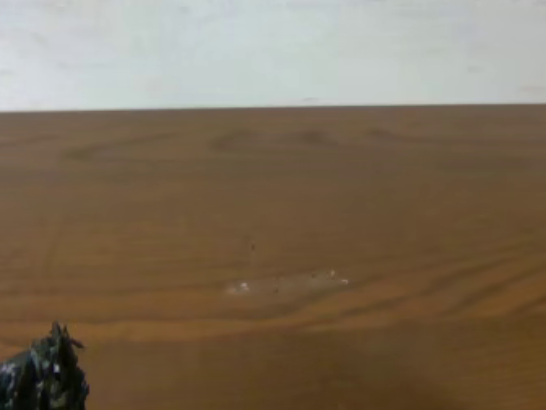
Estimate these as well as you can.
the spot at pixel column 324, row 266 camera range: 0.376 metres
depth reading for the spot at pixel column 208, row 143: 0.536 metres
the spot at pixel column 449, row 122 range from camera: 0.584 metres
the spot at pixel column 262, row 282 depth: 0.362 metres
